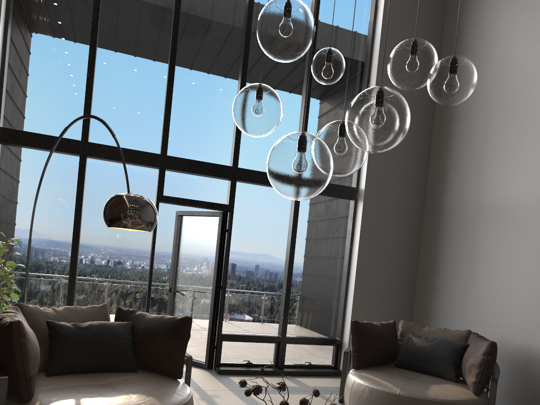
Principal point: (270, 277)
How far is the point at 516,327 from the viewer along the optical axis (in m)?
4.77

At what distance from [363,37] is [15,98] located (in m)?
4.37

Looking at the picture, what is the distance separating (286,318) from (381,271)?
1444 millimetres

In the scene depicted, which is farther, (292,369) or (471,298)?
(292,369)

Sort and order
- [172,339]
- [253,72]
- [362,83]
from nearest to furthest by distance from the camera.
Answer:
[172,339] < [253,72] < [362,83]

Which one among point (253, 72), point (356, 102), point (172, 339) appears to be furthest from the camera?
point (253, 72)

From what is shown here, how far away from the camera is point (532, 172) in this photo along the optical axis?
4750 millimetres

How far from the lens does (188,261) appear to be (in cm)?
605

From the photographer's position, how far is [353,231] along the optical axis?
6198 mm

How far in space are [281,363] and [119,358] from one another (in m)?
2.76

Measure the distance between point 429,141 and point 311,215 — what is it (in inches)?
77.1

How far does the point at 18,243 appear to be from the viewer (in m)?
5.00

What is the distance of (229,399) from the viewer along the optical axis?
4571 mm

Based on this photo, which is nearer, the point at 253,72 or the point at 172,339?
the point at 172,339

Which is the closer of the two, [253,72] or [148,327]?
[148,327]

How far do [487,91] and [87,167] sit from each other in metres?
4.71

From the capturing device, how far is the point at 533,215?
469 cm

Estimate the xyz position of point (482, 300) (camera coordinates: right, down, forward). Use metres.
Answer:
(2.41, 0.26, 5.23)

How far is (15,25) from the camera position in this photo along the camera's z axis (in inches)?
192

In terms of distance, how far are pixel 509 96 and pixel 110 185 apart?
4.58 m

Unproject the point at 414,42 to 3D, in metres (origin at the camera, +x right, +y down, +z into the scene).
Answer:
(0.63, -1.02, 2.00)

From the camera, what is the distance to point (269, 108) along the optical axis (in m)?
2.07

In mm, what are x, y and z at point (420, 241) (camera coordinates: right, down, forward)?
(2067, -501, 6361)
